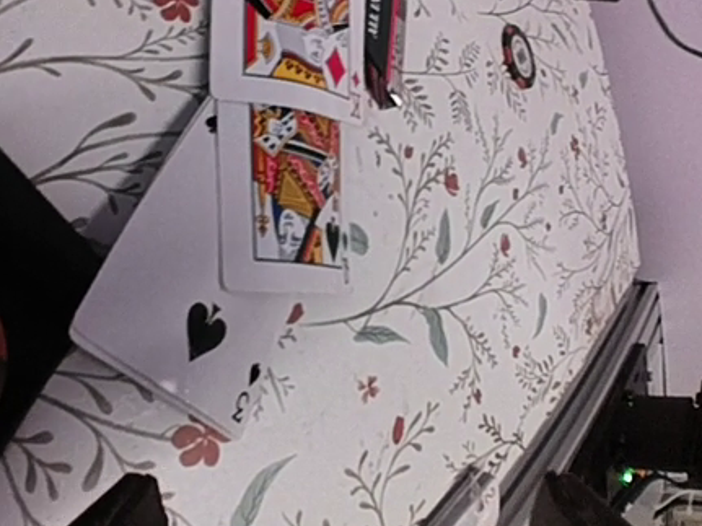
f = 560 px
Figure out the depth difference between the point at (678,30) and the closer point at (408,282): Estimated 233 millimeters.
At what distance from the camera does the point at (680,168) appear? Depth: 499 millimeters.
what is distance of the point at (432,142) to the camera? Roughly 231 millimeters.
